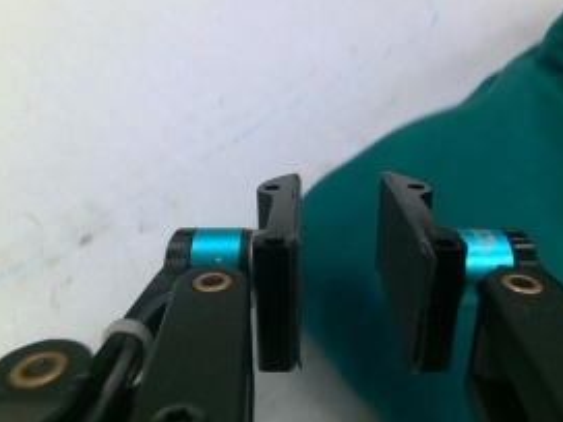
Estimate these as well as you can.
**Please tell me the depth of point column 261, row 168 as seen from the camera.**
About 18.1 centimeters.

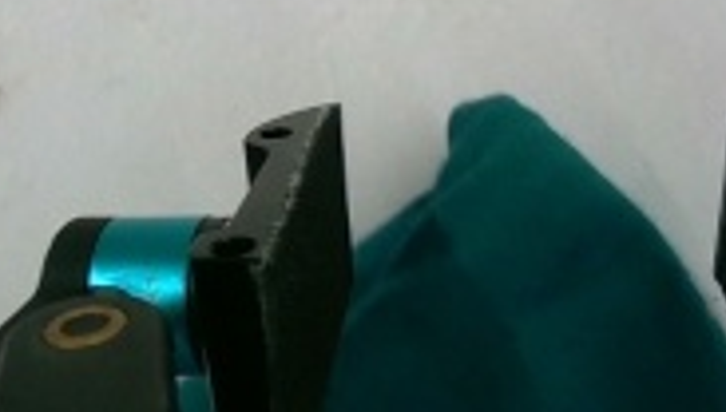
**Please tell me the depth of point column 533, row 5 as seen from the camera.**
About 14.2 centimeters.

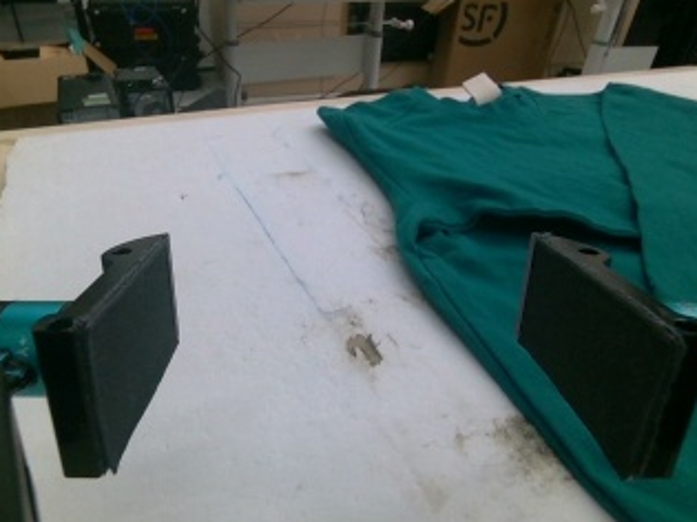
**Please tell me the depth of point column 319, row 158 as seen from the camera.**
About 33.0 centimeters.

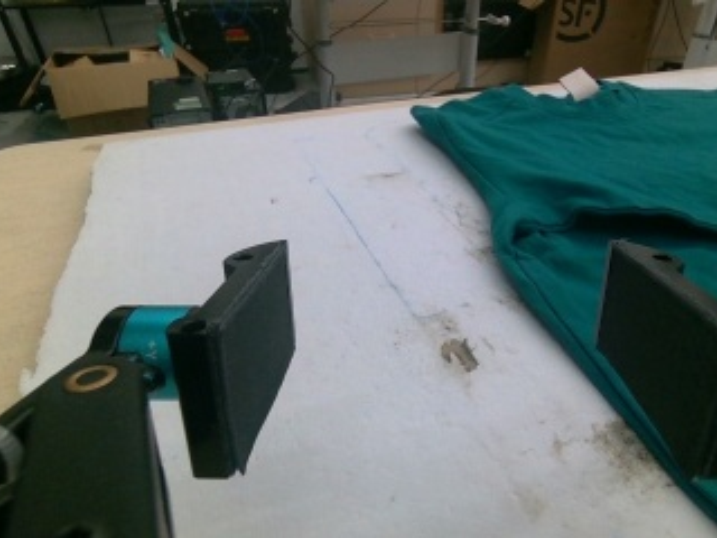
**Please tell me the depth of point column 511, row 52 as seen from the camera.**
About 247.5 centimeters.

